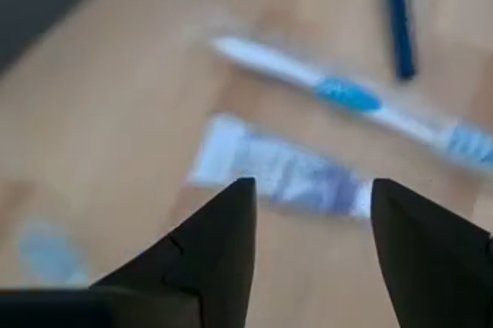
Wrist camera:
0.07 meters forward along the gripper axis — would that still leave it short of the small white tube at x=278, y=171? Reply YES or NO. -> YES
For the small white tube at x=278, y=171, what's the left/right correction for the gripper? Reply in plain English. -> The lateral shift required before the jaws line up with the small white tube at x=278, y=171 is 0.008 meters left.
